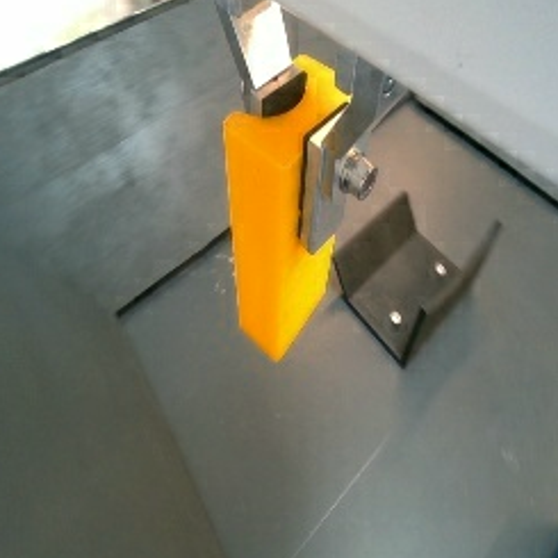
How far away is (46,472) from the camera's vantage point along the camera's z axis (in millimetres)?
226

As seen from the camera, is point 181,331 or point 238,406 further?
point 181,331

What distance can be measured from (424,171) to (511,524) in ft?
1.084

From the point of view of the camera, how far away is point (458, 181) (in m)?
0.482

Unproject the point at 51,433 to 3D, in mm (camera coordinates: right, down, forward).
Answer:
(-160, 82, 245)

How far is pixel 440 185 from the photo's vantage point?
1.570 feet

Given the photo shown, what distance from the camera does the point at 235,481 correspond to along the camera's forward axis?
1.010ft

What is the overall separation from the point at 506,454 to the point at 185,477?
281mm

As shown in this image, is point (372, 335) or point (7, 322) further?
point (372, 335)

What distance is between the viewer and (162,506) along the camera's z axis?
0.267 m

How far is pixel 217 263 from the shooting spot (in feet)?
1.384

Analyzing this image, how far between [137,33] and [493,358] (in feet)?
1.506

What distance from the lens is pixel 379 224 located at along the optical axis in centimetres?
40.1

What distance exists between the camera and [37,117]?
351 millimetres

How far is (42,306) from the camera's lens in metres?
0.316

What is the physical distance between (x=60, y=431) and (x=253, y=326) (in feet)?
0.549

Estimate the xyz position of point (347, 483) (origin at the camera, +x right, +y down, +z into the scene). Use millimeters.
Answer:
(59, 132, 306)

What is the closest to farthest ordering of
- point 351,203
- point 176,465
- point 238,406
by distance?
point 176,465, point 238,406, point 351,203

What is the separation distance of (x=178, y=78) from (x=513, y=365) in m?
0.427

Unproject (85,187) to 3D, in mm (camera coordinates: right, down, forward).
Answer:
(-203, -72, 369)

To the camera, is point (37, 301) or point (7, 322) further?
point (37, 301)

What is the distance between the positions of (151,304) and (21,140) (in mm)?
174

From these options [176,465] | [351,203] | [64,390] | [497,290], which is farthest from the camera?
[351,203]
